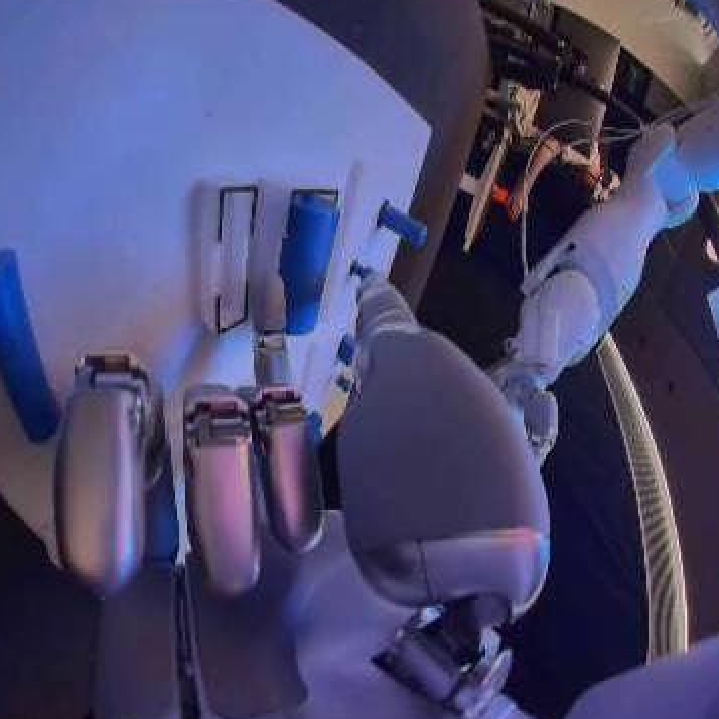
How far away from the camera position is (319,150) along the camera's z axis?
0.455 ft

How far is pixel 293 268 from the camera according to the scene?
0.131 m

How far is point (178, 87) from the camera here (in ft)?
0.199

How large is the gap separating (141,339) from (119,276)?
26 mm

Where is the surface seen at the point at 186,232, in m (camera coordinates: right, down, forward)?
(-0.069, -0.042, 0.091)

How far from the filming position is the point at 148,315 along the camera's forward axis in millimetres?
89

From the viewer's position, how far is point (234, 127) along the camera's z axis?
88 mm

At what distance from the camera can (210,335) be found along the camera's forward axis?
0.128m

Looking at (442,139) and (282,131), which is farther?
(442,139)

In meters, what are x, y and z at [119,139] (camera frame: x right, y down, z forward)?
(-0.073, -0.056, 0.052)

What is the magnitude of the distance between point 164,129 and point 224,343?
0.311 feet

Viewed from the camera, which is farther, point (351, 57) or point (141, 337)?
point (351, 57)

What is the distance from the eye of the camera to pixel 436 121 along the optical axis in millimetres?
280

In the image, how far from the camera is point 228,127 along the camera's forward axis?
8.5 cm

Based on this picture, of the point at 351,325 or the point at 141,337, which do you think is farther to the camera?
the point at 351,325

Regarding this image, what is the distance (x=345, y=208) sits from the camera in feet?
0.613

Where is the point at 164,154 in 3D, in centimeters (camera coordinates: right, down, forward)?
(-6.6, -5.8, 6.8)

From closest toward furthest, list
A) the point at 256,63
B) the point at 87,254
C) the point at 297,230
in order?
the point at 87,254
the point at 256,63
the point at 297,230

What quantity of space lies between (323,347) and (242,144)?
0.591 feet

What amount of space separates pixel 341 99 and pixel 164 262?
0.407ft

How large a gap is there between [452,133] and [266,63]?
0.372 meters

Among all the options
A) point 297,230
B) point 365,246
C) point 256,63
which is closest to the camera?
point 256,63

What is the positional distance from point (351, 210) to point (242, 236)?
0.362ft
